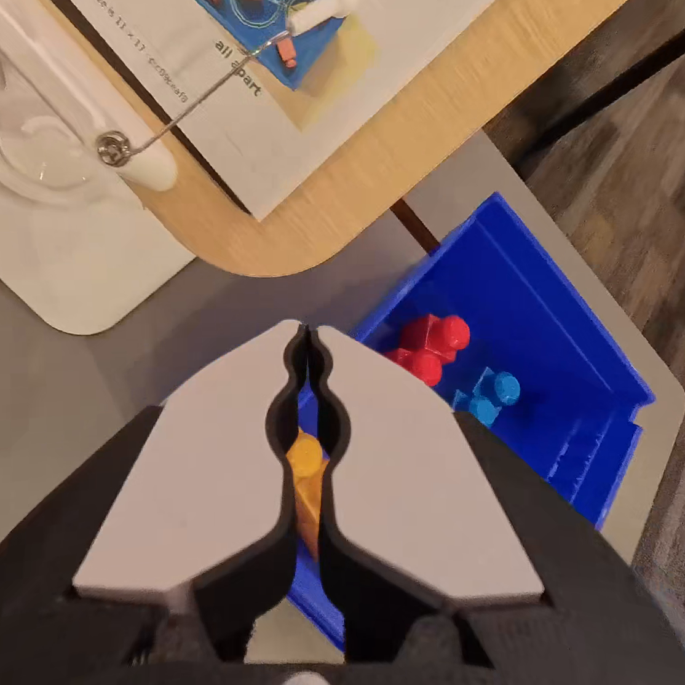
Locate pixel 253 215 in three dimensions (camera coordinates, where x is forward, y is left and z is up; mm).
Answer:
(190, 36, 49)

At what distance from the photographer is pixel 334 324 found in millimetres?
403

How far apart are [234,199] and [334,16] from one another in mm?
68

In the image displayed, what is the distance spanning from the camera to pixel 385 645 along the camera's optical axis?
28.7 centimetres

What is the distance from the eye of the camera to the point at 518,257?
15.76 inches

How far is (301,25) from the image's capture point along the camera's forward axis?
15.6cm

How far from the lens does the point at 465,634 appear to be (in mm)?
61

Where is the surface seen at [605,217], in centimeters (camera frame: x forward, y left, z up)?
(210.5, -104.7, 50.0)

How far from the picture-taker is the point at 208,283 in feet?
1.174

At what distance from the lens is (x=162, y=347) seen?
1.083ft

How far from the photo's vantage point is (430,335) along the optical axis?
394 mm

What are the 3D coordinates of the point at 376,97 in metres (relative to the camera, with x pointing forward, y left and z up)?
(0.175, -0.011, 0.084)

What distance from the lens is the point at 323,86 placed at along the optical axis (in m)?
0.174
